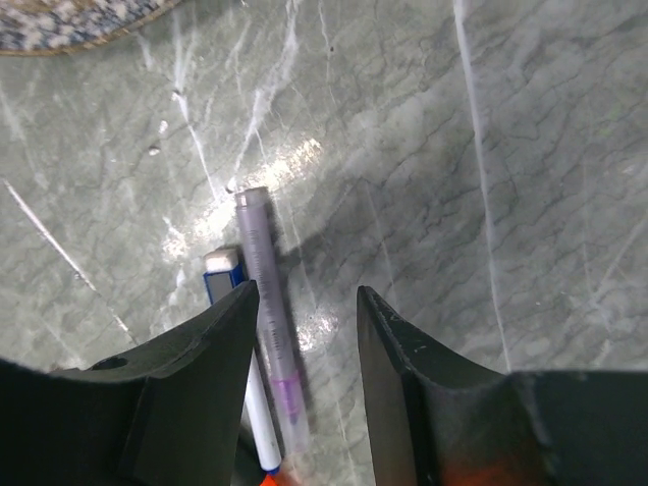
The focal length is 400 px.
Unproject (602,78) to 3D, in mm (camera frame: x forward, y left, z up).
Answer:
(134, -94, 55)

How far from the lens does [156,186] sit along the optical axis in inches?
6.60

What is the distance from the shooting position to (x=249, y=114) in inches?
6.08

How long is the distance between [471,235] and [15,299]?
0.215m

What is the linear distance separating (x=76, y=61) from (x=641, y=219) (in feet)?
0.736

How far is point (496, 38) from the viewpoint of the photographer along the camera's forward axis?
0.135m

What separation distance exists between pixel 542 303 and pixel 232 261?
0.125m

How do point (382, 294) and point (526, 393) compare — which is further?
point (382, 294)

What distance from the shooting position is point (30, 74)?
163mm

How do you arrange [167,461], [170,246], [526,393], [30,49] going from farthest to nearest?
[170,246], [30,49], [167,461], [526,393]

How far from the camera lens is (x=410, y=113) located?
146mm

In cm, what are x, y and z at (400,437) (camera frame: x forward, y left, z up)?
(6.6, -1.3, -3.2)

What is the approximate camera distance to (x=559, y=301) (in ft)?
0.508

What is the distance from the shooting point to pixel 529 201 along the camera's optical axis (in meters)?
0.147

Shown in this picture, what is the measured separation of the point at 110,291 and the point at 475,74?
17.9 cm

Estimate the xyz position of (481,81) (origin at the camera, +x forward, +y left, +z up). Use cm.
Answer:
(14.0, -5.5, 5.7)

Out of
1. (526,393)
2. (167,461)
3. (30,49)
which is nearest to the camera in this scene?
(526,393)

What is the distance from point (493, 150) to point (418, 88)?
1.39 inches

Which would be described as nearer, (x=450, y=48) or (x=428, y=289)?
(x=450, y=48)

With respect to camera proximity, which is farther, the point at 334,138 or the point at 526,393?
the point at 334,138

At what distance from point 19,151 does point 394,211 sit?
0.539 ft

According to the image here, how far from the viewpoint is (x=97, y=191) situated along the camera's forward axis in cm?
17.2

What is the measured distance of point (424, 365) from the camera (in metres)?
0.076
